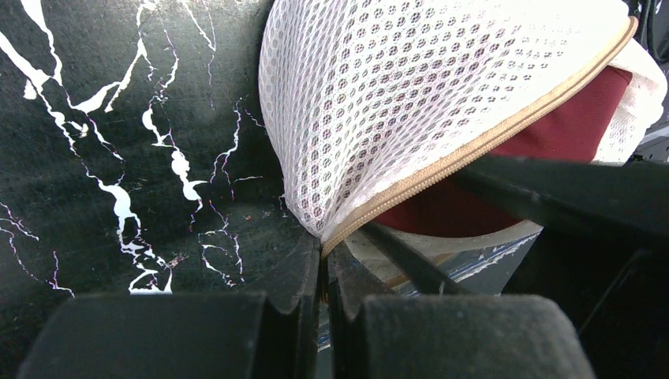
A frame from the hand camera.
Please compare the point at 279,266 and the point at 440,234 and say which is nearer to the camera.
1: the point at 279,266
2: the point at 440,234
1
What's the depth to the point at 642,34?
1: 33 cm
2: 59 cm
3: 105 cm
1
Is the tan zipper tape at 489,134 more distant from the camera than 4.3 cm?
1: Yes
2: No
1
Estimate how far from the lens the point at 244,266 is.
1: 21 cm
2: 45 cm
1
